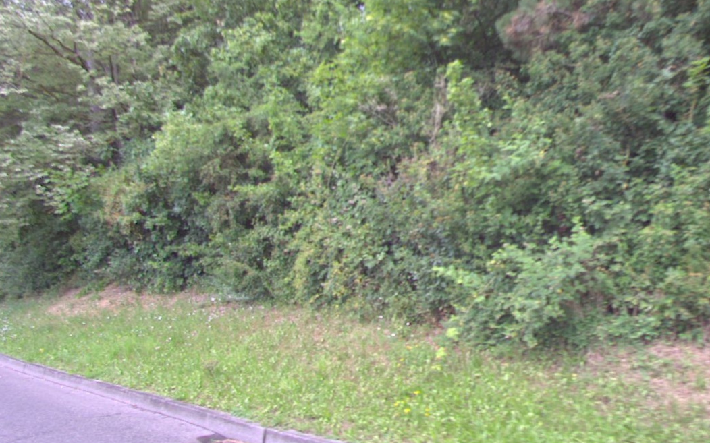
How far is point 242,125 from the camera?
11.7 m

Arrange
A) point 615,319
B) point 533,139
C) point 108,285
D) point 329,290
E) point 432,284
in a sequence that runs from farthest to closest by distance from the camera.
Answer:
1. point 108,285
2. point 329,290
3. point 432,284
4. point 533,139
5. point 615,319

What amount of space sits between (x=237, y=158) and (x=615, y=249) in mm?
6894

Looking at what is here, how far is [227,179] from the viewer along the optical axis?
11.7 m

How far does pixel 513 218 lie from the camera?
272 inches

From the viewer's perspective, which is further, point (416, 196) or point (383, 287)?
point (383, 287)

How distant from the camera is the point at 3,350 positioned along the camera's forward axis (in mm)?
12155

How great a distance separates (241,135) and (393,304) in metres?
4.91

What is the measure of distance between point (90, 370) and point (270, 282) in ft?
10.7

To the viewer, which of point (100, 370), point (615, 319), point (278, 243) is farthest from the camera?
point (278, 243)

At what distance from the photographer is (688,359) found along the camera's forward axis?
16.5ft

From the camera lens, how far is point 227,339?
8766 mm

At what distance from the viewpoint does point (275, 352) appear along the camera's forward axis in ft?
24.9

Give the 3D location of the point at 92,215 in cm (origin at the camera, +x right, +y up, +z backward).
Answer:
(-670, 11, -1824)

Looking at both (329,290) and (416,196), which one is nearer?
(416,196)

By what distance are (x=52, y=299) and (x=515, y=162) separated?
14.0m

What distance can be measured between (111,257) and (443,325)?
11.9m

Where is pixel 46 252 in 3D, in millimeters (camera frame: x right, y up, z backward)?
(-8571, -901, -19970)

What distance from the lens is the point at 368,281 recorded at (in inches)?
343

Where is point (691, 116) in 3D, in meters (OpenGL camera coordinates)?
(3.34, 1.02, -6.45)

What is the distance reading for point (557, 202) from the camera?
22.1ft

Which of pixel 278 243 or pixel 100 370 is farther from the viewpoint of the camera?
pixel 278 243

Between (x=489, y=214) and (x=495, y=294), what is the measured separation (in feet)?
2.71
